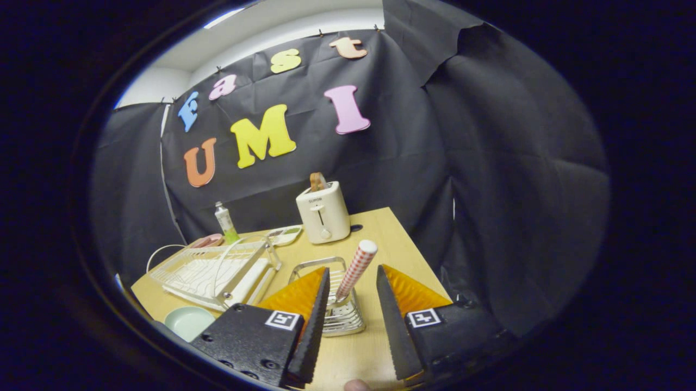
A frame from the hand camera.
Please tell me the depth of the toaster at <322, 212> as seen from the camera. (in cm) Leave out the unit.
46.8
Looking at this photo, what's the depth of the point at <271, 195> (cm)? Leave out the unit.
80.4
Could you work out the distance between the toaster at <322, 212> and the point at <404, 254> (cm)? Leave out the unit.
24.7
